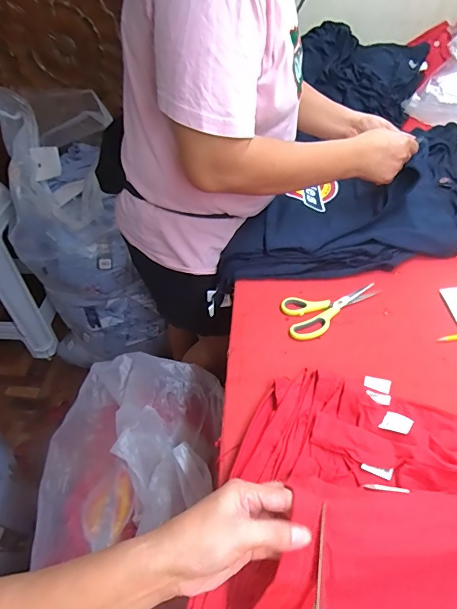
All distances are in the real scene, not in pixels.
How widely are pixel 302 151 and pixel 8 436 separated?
4.634 feet

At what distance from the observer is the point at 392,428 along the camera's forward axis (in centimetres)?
49.3

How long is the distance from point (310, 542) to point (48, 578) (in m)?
0.202

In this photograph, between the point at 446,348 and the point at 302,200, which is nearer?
the point at 446,348

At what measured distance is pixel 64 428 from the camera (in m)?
0.859

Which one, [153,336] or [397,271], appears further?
[153,336]

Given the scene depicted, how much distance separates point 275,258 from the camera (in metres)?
0.732

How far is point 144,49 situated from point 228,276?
0.384 metres

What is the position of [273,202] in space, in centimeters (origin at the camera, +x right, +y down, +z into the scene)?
(9.6, -21.8, 85.5)

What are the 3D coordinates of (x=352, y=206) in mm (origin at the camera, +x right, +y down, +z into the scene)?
(259, -205, 837)

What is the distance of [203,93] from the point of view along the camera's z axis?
0.523 m

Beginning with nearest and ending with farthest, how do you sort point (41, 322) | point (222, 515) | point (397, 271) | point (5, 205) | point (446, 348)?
1. point (222, 515)
2. point (446, 348)
3. point (397, 271)
4. point (5, 205)
5. point (41, 322)

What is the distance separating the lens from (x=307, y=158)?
2.068 ft

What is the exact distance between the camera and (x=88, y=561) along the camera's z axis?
0.303m

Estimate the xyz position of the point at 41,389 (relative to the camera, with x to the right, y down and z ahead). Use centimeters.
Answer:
(-72.8, 33.2, 155.3)

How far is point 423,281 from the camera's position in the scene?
69.1 cm

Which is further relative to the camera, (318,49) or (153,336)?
(153,336)

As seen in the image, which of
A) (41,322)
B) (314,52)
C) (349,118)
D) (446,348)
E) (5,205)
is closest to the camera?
(446,348)

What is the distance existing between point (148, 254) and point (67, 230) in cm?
50.1

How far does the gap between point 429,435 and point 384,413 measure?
56mm

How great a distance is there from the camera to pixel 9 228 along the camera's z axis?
1.366 metres

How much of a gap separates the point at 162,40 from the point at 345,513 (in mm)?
578

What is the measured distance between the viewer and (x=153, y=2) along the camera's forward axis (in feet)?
1.646
